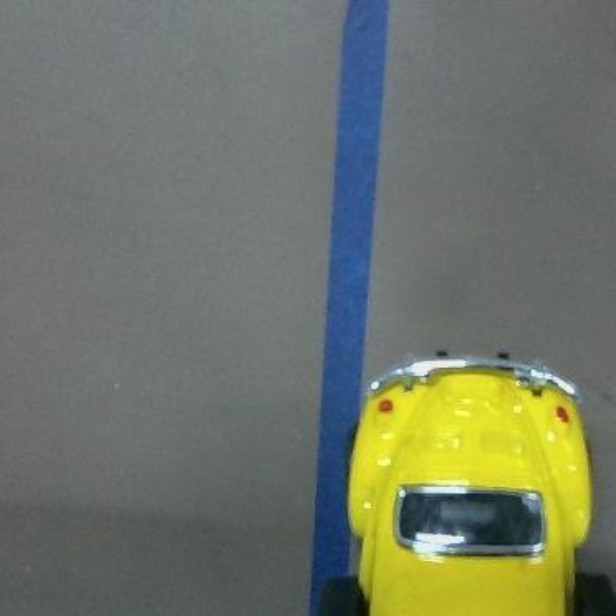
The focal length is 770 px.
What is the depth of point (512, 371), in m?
0.148
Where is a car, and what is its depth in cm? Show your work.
Location: (467, 469)
Opposite edges: (361, 548), (575, 548)
Size in pixels = 575 − 361 = 214 px
Actual size ≈ 3.9 cm
Depth = focal length × actual size ÷ size in pixels = 770 × 3.9 ÷ 214 = 14.0 cm
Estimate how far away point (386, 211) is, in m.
0.185
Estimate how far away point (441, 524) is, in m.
0.132
